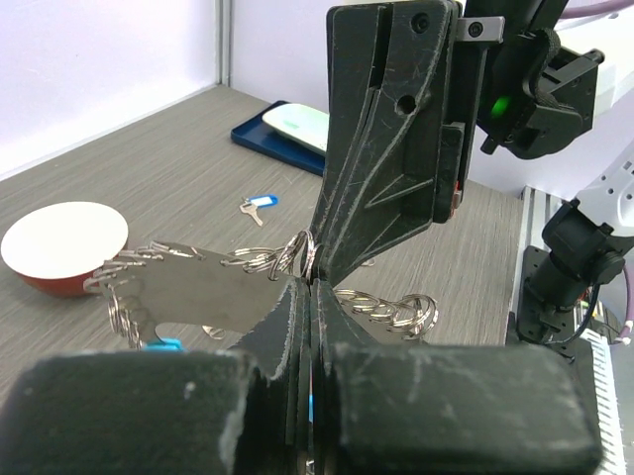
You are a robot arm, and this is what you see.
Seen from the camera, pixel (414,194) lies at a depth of 19.3 cm.
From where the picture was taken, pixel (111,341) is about 39.2 cm away.
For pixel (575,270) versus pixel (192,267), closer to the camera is pixel (192,267).
